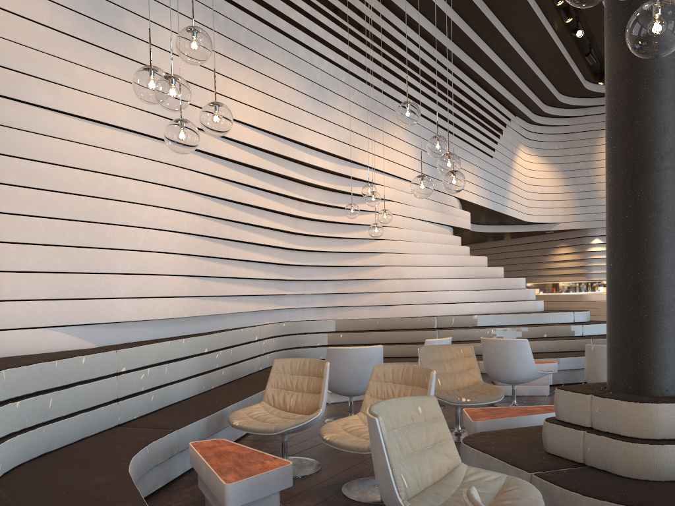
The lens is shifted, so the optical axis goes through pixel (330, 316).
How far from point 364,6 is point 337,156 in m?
2.21

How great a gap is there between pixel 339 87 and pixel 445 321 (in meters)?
3.40

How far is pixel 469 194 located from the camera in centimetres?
1062

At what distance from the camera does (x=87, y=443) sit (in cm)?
355

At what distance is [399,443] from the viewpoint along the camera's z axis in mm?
2613

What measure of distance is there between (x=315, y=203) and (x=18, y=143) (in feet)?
12.4

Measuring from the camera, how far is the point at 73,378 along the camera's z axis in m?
3.55

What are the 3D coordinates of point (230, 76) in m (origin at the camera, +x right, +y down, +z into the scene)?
(-0.91, -2.19, 5.30)

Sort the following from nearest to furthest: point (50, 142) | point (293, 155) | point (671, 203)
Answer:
point (671, 203) → point (50, 142) → point (293, 155)

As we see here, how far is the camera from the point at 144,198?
14.7 ft

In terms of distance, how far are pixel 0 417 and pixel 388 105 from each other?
6.51m

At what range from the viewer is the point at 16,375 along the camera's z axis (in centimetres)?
308

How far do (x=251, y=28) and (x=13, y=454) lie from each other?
14.4 ft

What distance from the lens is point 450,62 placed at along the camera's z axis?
996 cm

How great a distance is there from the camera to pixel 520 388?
6.85 meters

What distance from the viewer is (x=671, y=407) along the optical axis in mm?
2689

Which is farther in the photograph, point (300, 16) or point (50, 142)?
point (300, 16)

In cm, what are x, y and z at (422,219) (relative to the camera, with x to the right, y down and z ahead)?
(138, -146, 879)

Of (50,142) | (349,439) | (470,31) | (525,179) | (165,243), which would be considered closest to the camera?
(349,439)

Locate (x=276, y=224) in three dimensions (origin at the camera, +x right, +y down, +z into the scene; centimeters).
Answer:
(-59, -100, 637)

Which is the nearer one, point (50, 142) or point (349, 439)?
point (349, 439)

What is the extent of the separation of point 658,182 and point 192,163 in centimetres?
357

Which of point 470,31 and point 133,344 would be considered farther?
point 470,31
